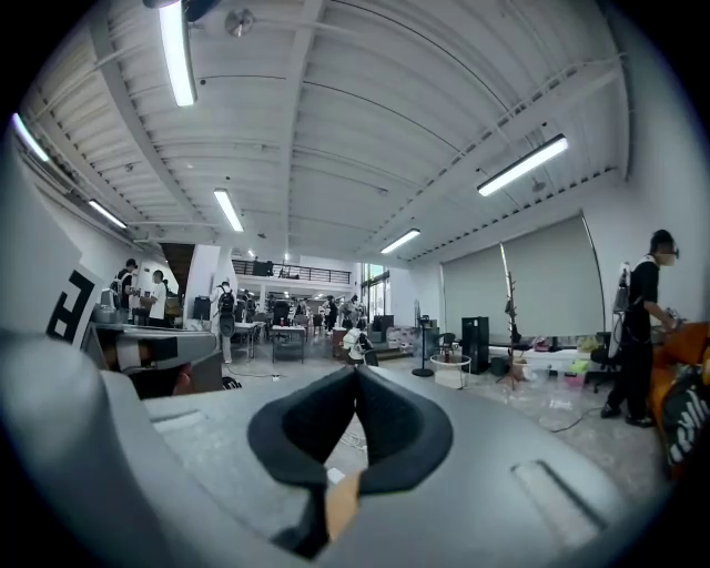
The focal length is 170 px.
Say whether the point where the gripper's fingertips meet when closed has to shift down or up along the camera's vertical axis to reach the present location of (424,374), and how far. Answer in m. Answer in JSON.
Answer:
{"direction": "down", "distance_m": 1.556}

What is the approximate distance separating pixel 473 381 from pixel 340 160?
3.784m

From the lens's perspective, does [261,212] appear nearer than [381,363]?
Yes

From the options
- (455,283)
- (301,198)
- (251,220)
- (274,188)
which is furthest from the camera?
(455,283)

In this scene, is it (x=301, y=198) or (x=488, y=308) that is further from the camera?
(x=488, y=308)

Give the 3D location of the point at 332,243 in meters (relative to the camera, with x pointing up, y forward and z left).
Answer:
(1.083, 4.191, 0.618)

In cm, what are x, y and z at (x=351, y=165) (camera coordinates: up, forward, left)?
(152.3, 186.3, 6.7)

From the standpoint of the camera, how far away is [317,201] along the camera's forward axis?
2553 mm

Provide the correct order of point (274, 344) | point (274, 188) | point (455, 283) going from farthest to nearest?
point (455, 283), point (274, 344), point (274, 188)

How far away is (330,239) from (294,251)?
3.379ft

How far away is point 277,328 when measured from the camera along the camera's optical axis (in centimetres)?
331.1

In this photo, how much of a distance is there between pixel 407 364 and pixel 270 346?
10.530 feet

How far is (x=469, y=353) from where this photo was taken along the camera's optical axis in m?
2.689

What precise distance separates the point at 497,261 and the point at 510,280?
1288mm

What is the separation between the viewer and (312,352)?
3.948 metres

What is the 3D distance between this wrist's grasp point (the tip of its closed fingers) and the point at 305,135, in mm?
2179

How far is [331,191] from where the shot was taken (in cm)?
233.7

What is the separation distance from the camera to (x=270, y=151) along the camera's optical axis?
1532mm

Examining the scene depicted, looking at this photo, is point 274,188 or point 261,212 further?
point 261,212

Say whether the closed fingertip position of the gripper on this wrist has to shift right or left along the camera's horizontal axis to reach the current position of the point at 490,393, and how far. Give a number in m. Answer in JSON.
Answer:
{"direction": "right", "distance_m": 1.844}

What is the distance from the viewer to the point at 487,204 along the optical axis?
2.380 m

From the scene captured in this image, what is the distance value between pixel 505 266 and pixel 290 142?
13.986 ft

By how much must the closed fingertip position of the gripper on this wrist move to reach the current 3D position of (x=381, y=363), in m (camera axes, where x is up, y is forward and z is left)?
(-1.751, 3.565, -0.579)

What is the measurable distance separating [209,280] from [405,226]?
549.7 centimetres

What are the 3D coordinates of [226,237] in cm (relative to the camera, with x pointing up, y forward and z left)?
(118.1, 345.4, 319.4)

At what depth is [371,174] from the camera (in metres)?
2.016

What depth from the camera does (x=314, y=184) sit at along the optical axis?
2177 mm
